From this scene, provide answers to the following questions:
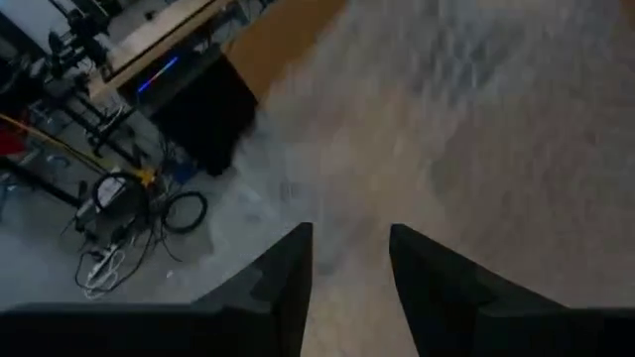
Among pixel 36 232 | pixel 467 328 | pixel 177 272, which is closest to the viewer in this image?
pixel 467 328

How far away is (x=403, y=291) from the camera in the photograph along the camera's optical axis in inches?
3.62

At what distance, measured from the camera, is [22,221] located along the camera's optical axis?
2.65m

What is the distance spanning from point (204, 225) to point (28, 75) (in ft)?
4.29

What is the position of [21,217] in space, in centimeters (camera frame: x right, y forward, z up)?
(-254.2, 270.3, -30.8)

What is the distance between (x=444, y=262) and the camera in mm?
75

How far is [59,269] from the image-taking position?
2.09 metres

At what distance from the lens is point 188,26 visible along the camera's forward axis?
170.2 centimetres

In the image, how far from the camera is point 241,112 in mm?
1877

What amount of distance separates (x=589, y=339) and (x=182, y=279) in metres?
1.85

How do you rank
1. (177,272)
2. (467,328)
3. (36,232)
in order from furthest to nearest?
(36,232) > (177,272) > (467,328)

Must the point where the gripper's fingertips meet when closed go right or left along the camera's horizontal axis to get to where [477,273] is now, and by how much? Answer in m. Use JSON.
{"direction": "right", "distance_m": 0.024}

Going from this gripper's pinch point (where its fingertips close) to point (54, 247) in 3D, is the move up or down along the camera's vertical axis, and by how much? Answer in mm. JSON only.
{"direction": "down", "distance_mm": 450}

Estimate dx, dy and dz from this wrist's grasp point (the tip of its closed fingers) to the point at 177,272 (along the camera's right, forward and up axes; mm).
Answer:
(-770, 1589, -463)

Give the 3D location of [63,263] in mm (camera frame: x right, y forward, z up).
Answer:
(-1712, 2114, -545)

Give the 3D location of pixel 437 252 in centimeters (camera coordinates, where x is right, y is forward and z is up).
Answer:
(3.0, 8.1, -1.8)

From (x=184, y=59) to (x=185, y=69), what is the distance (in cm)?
12.1

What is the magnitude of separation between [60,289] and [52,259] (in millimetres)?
340

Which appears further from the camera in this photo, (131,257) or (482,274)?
(131,257)

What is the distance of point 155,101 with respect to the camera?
5.483 ft

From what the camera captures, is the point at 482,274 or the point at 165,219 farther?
the point at 165,219

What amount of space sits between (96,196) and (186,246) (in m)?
0.84

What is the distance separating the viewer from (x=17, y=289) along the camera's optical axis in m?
2.12

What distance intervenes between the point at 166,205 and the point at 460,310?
86.98 inches

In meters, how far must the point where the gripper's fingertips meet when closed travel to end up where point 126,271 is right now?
2.14

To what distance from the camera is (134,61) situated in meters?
1.72

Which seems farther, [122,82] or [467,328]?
[122,82]
